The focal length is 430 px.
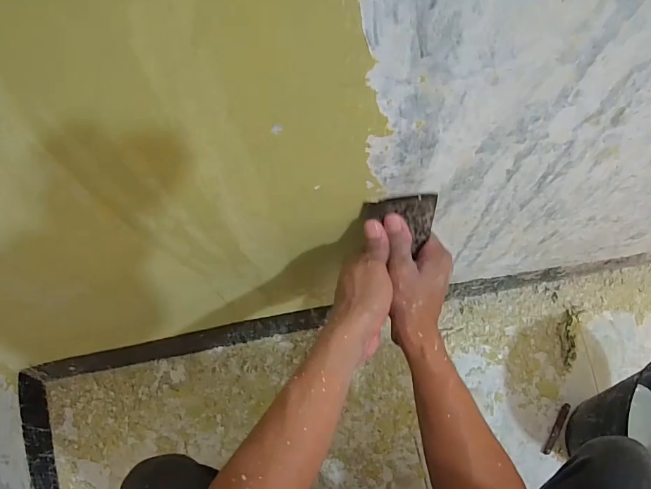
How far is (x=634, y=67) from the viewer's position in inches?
9.97

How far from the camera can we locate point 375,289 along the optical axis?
0.37 metres

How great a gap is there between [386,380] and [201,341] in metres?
0.32

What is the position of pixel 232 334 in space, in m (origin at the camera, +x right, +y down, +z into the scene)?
(-0.155, 0.146, 0.698)

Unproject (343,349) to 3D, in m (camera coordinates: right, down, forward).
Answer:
(0.015, 0.087, 0.352)

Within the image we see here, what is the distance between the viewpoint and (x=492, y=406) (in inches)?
27.14

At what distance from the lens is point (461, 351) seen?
2.397ft

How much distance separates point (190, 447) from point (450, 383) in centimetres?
50.0

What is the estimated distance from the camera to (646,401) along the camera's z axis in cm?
57.3

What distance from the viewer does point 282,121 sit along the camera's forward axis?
0.931ft

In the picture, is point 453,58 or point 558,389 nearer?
point 453,58

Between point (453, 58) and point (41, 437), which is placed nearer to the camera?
point (453, 58)

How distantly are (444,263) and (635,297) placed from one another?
2.251 feet

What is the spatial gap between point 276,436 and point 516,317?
59.8 cm

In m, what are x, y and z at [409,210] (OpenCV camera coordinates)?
(0.080, -0.033, 0.408)

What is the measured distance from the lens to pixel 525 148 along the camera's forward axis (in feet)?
1.16

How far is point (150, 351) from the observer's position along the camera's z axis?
68.0cm

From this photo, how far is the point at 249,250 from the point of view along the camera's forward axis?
0.44 meters

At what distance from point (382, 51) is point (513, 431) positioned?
692mm

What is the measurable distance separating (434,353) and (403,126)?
211 mm
